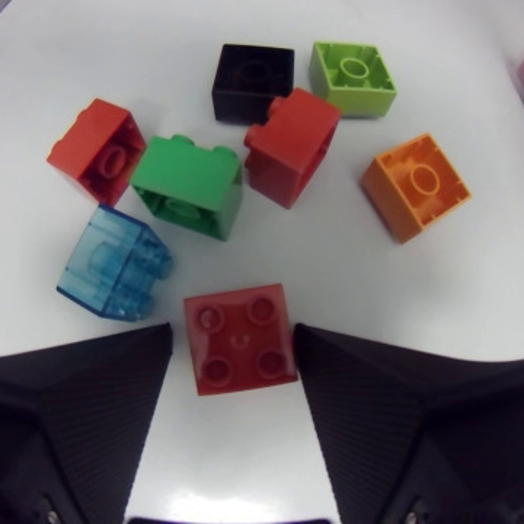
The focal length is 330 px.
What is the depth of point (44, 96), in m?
0.153
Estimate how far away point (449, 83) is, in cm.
14.8
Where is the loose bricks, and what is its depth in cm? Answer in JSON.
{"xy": [188, 184], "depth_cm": 9.8}
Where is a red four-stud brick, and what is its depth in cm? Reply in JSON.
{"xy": [242, 338], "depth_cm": 9.9}
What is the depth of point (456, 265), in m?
0.120
